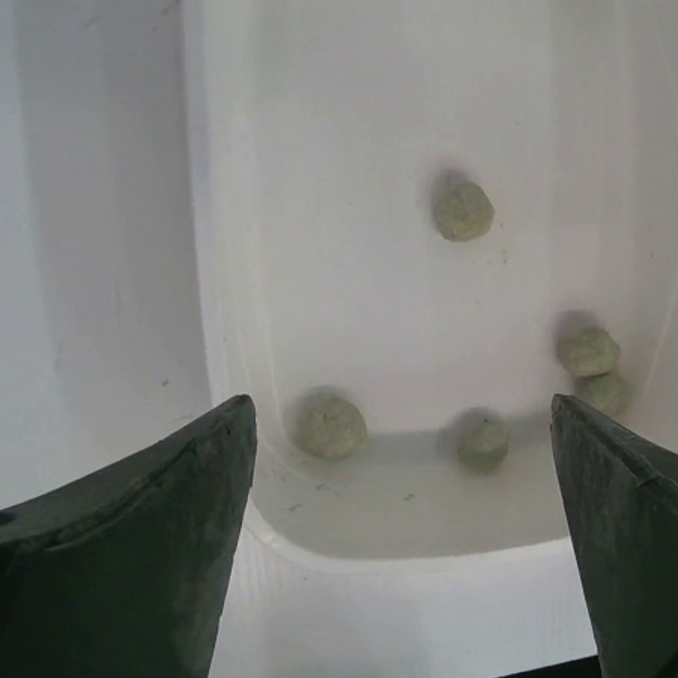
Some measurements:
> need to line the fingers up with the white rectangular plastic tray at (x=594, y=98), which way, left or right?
Right.
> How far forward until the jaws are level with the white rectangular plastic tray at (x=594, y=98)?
Approximately 26.2 centimetres.
